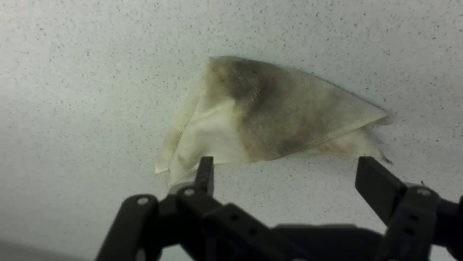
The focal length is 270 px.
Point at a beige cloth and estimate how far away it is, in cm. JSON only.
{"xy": [264, 113], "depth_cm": 25.2}
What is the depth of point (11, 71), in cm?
30.5
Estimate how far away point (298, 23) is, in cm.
23.7
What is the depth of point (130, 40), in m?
0.266
